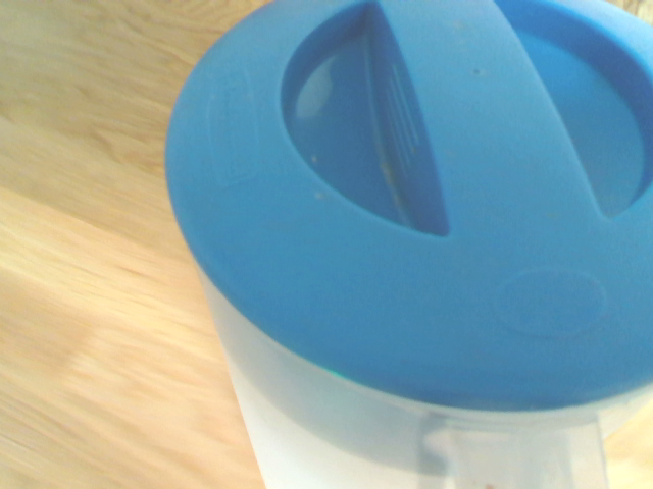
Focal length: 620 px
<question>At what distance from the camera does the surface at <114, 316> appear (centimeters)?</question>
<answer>40.2 centimeters</answer>
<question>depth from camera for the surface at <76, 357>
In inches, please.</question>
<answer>15.4 inches</answer>
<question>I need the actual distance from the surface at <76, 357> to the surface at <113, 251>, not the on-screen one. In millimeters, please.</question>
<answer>74 millimeters</answer>
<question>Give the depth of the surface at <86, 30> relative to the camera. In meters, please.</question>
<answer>0.499 meters</answer>
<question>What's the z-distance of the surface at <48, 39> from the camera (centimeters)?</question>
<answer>49.5 centimeters</answer>
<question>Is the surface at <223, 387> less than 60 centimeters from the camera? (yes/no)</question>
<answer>yes</answer>
